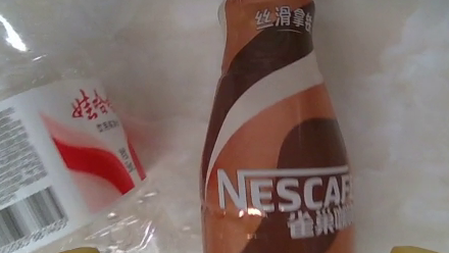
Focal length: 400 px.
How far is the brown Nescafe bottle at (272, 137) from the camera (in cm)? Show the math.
Physical span ≈ 4.7 cm
Opposite edges: (205, 140), (341, 134)
Apparent span = sqrt((341 - 205)^2 + (140 - 134)^2) = 136 px
Distance from the camera = focal length * physical span / apparent span = 400 * 4.7 / 136 = 13.8 cm
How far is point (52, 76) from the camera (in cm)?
14.6
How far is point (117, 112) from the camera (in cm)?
18.7
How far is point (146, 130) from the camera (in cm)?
18.7
